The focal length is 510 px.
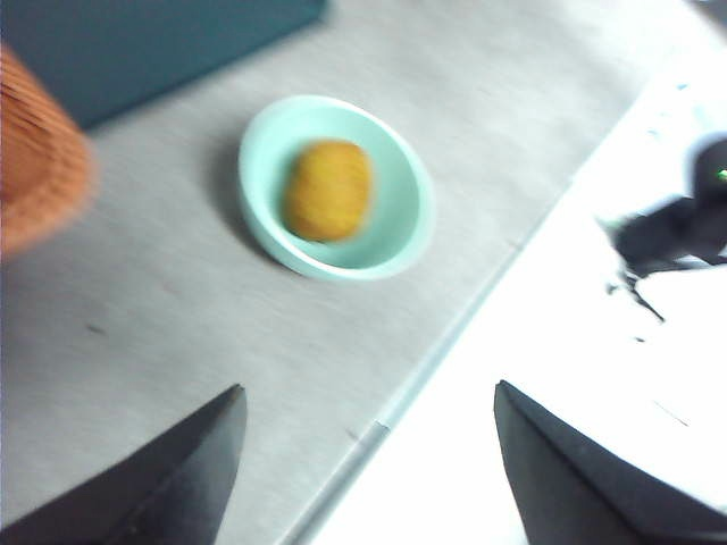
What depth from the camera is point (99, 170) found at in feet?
0.986

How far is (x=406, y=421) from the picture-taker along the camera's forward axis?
337 millimetres

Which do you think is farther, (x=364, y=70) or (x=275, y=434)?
(x=364, y=70)

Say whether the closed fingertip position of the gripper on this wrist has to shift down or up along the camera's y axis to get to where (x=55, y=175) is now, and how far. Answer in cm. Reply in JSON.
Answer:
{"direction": "up", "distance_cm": 7.3}

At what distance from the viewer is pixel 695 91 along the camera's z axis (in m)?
0.713

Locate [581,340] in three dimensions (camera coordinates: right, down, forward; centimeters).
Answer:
(17.6, 5.7, 43.7)

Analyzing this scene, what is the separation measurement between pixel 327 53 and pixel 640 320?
36.6cm

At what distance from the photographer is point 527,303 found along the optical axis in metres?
0.423

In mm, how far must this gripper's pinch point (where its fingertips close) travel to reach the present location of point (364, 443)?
210

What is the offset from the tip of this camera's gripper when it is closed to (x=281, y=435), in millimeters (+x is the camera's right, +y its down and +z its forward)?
(-53, 64, 174)

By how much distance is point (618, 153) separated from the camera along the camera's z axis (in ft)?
1.854

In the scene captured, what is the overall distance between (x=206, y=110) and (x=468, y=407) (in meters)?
0.272

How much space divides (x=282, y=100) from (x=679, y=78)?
1.954 ft

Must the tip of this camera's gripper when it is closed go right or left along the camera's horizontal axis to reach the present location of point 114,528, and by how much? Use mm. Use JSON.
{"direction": "left", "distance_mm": 36}

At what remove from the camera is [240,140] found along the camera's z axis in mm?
354

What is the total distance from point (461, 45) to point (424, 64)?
0.062 metres

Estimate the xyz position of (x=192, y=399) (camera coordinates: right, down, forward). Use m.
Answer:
(-0.098, 0.069, 0.282)

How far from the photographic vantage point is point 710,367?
0.508 metres

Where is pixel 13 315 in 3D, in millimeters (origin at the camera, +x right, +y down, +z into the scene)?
(-178, 21, 256)

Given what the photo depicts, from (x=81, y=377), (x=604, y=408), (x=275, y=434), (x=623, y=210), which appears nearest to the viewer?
(x=81, y=377)

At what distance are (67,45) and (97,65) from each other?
19 millimetres

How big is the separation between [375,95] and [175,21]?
0.157 metres

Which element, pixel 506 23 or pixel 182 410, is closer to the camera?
pixel 182 410

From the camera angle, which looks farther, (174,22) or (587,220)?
(587,220)

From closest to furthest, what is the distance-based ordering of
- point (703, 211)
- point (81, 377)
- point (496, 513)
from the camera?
point (81, 377) < point (496, 513) < point (703, 211)

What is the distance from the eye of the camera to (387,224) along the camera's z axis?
34.7cm

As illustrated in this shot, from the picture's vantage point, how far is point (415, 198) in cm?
34.4
